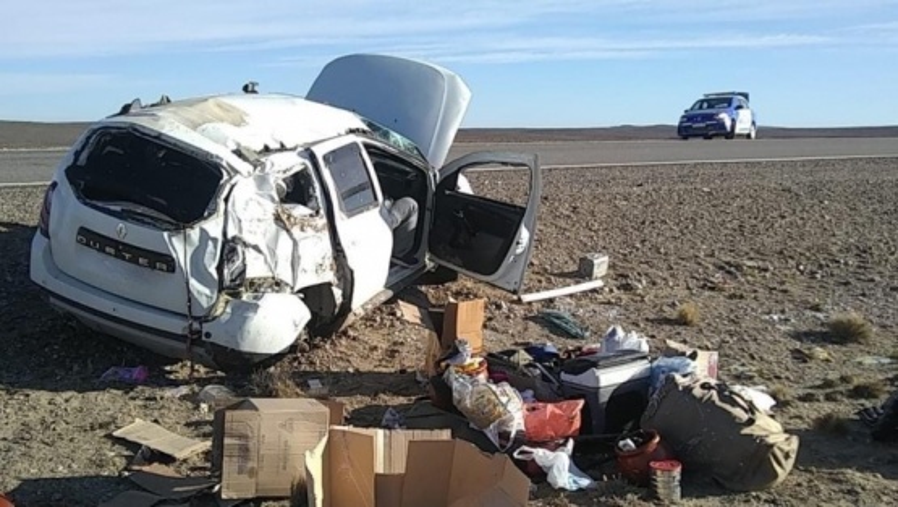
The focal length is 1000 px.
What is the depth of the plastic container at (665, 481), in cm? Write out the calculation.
Edge pixels: (665, 459), (665, 503)
True span ≈ 23.4 cm
Span in pixels = 503 - 459 = 44 px
Depth = focal length × true span / span in pixels = 1000 × 23.4 / 44 = 531.8 cm
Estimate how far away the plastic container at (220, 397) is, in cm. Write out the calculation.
Edge pixels: (197, 398), (238, 398)
True span ≈ 27.0 cm
Span in pixels = 238 - 197 = 41 px
Depth = focal length × true span / span in pixels = 1000 × 27.0 / 41 = 658.5 cm
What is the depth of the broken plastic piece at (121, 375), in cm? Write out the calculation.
Edge pixels: (101, 374), (149, 374)
True span ≈ 32.3 cm
Span in pixels = 149 - 101 = 48 px
Depth = focal length × true span / span in pixels = 1000 × 32.3 / 48 = 672.9 cm
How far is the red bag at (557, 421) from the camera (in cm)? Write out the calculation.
Edge pixels: (523, 423), (581, 419)
True span ≈ 33.5 cm
Span in pixels = √((581 - 523)² + (423 - 419)²) = 58 px
Depth = focal length × true span / span in pixels = 1000 × 33.5 / 58 = 577.6 cm
